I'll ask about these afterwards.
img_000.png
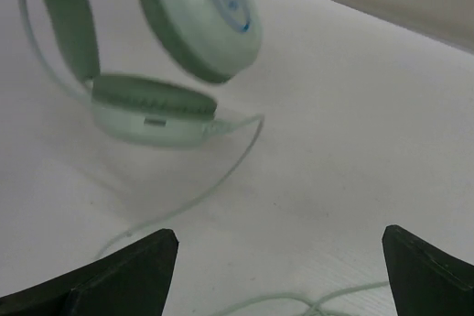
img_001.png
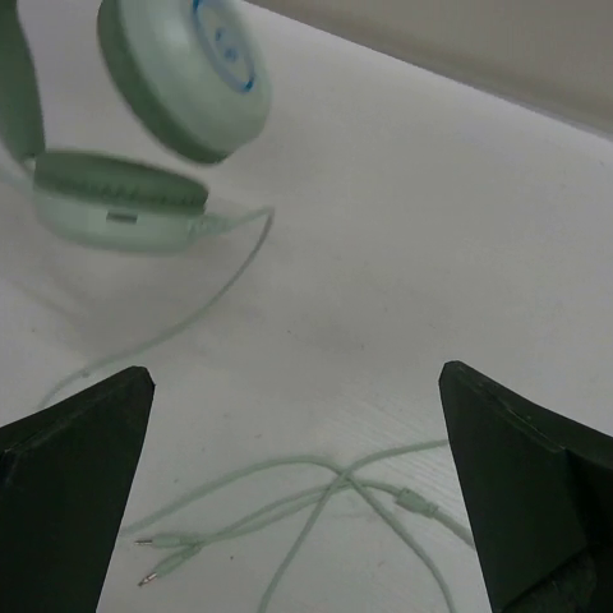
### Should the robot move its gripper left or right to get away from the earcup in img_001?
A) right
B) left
A)

